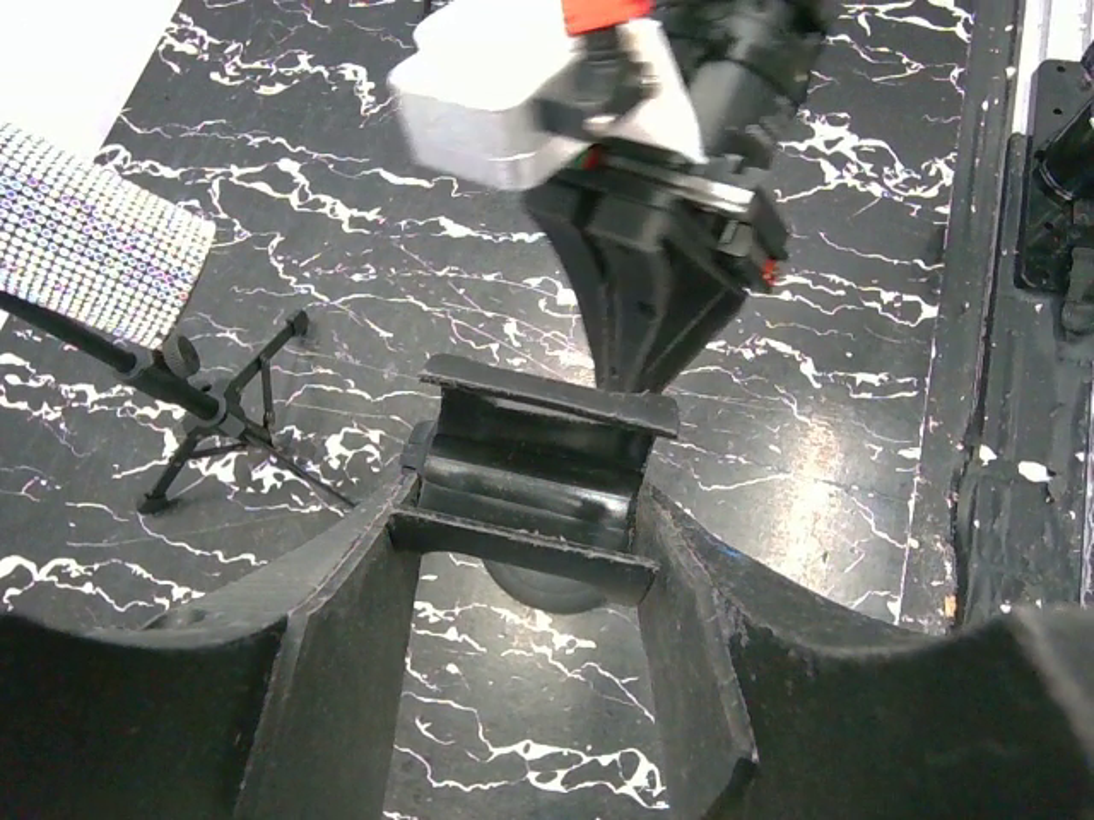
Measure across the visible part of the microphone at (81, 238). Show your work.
Physical size ≈ 3.8 cm
Opposite edges: (49, 310), (112, 173)
Size in pixels = √((112 − 49)² + (310 − 173)²) = 151 px
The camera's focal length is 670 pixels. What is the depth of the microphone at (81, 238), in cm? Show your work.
Distance from the camera = focal length × physical size / size in pixels = 670 × 3.8 / 151 = 16.9 cm
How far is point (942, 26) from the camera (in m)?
0.536
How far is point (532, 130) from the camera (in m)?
0.151
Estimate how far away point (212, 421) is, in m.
0.402
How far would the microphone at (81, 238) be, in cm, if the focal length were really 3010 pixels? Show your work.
Distance from the camera = focal length × physical size / size in pixels = 3010 × 3.8 / 151 = 75.7 cm
